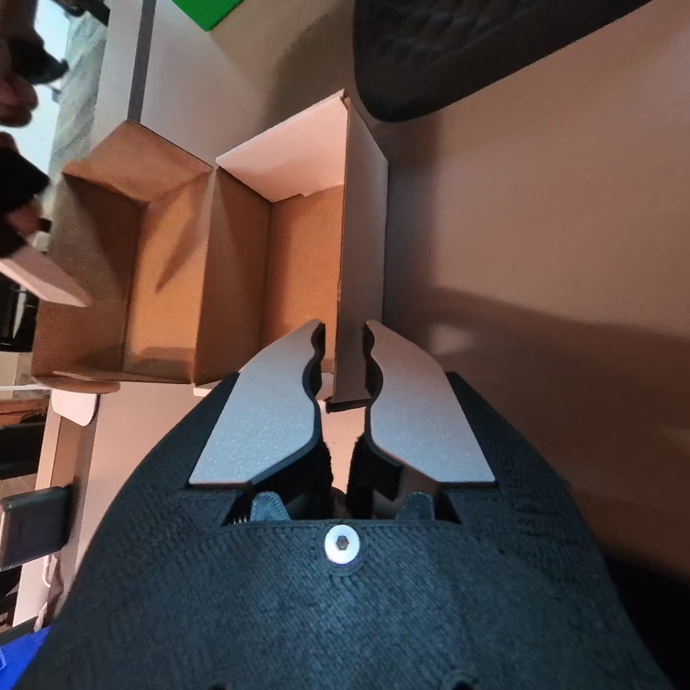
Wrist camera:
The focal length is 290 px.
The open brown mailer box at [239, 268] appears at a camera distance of 21.0 centimeters.
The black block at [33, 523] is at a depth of 35.5 centimeters.
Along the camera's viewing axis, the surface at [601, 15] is 13.0 centimeters out.
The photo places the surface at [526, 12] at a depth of 13.4 centimeters.
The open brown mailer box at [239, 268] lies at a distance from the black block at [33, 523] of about 43.4 centimeters.
